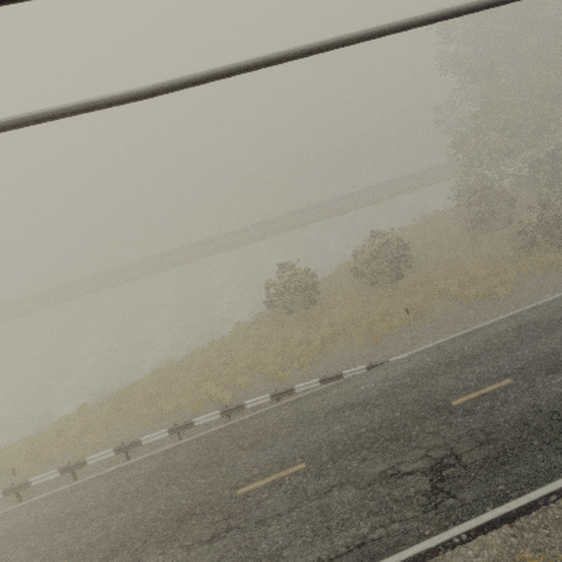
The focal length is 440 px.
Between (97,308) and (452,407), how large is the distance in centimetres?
3207

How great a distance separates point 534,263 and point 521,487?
599 inches

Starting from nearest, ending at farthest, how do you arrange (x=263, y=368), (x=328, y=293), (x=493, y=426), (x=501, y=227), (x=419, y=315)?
(x=493, y=426) → (x=263, y=368) → (x=419, y=315) → (x=328, y=293) → (x=501, y=227)

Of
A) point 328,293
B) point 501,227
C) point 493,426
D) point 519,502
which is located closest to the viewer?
point 519,502

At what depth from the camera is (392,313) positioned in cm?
2218

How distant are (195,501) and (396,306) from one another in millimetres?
13565

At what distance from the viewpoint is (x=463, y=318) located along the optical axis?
20427mm

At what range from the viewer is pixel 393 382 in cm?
1689

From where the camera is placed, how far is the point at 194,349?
23272 millimetres

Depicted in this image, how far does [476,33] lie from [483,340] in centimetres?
1960

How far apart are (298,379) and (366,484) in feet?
21.3

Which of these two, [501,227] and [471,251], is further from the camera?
[501,227]

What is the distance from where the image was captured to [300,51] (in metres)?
2.69

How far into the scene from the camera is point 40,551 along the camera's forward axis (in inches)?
517

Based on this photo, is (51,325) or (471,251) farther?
(51,325)

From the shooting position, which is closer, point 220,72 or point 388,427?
point 220,72

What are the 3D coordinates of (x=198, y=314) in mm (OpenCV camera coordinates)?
(-5851, 2267, 30210)

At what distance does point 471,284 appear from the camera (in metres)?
23.7

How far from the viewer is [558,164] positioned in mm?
28082

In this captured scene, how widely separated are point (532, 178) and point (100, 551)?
3175 cm
